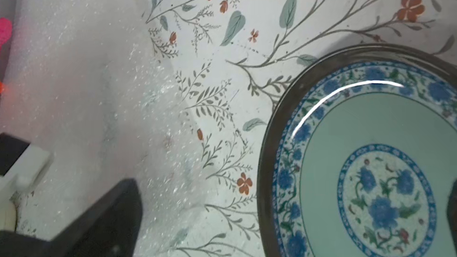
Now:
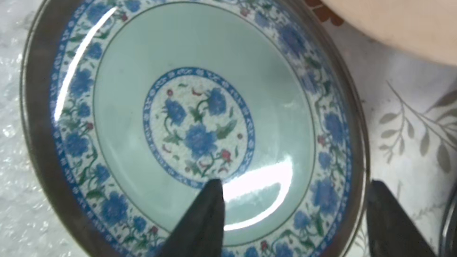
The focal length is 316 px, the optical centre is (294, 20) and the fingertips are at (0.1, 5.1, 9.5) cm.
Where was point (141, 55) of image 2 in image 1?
[351, 125]
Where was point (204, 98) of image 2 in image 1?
[395, 175]
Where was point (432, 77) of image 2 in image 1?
out of view
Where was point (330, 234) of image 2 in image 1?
out of view
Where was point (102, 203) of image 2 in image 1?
[289, 236]
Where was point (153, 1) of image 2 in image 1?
[372, 88]
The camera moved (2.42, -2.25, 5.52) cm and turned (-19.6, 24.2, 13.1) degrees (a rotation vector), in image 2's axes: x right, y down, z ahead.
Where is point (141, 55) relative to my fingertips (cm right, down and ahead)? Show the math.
In image 1: (351, 125)
Lens distortion: small
Without the rotation = (351, 125) rotated by (19.6, -24.2, -13.1) degrees = (225, 13)
Disparity in x = 225 - 141 = 84 px
Pixels from centre = 225 - 294 = -69 px
Depth = (focal length * move right - pixels from centre * move ahead) / disparity = (316 * 2.42 - (-69) * 5.52) / 84 = (764.72 - (-380.88)) / 84 = 1145.6 / 84 = 13.6 cm
Right of the camera = (x - centre x) * depth / focal length = (141 - 294) * 13.6 / 316 = -6.6 cm
Down from the camera = (y - centre y) * depth / focal length = (55 - 20) * 13.6 / 316 = 1.5 cm
Offset = (right, down, depth) - fingertips = (-6.6, 1.5, 13.6) - (0.1, 5.1, 9.5) = (-6.7, -3.6, 4.1) cm
Between the fingers? no
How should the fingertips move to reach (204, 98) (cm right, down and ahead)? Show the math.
In image 1: (395, 175)
Lens distortion: small
Without the rotation = (395, 175) rotated by (19.6, -24.2, -13.1) degrees = (272, 43)
Disparity in x = 272 - 204 = 68 px
Pixels from centre = 272 - 294 = -22 px
Depth = (focal length * move right - pixels from centre * move ahead) / disparity = (316 * 2.42 - (-22) * 5.52) / 68 = (764.72 - (-121.44)) / 68 = 886.16 / 68 = 13.0 cm
Right of the camera: about -3.7 cm
Down from the camera: about 3.0 cm
Offset = (right, down, depth) - fingertips = (-3.7, 3.0, 13.0) - (0.1, 5.1, 9.5) = (-3.8, -2.1, 3.5) cm
Between the fingers? no
